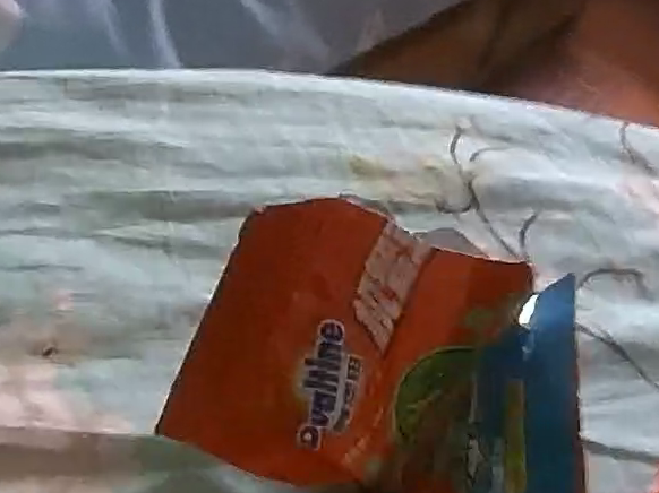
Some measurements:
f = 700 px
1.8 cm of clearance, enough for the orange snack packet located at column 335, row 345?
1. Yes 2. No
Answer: 2.
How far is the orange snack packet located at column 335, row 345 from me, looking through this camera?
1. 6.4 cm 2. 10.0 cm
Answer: 2.
